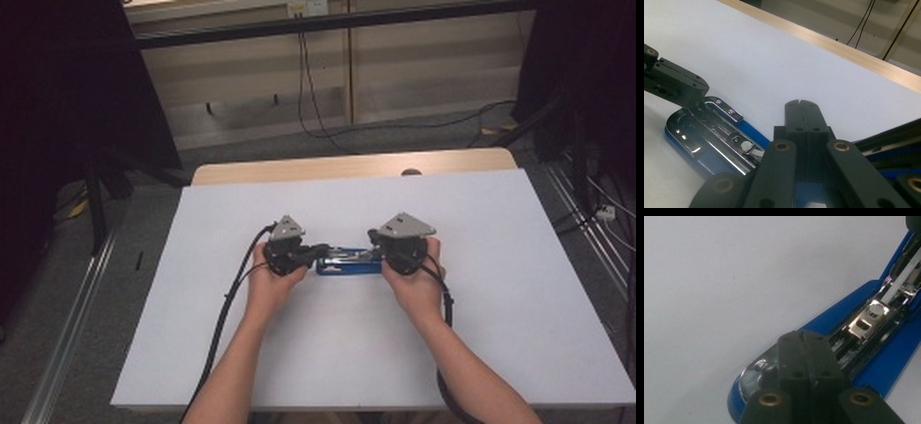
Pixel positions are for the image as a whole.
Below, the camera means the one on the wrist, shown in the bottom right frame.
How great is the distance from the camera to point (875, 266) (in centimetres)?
22.6

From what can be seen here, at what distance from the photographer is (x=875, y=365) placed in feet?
0.460

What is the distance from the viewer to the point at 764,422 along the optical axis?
62mm

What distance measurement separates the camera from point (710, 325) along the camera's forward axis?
0.533ft

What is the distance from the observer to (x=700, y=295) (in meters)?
0.179

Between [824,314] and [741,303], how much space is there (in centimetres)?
5.4

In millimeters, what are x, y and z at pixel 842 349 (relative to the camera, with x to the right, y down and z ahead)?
(27, 13, 126)

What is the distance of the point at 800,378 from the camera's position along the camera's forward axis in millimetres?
79

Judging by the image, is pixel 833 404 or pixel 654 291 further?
pixel 654 291

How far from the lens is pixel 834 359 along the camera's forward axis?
0.286ft

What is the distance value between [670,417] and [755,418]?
2.99 inches

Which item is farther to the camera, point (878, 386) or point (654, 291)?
point (654, 291)

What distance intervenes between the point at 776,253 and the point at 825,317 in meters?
0.087

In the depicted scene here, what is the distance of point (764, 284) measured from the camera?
194mm

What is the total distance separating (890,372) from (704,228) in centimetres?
18.5

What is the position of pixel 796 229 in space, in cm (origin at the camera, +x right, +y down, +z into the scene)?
(1.2, -8.0, 25.2)

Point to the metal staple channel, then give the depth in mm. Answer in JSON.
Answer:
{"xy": [911, 258], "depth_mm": 150}

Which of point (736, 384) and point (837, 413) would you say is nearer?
point (837, 413)
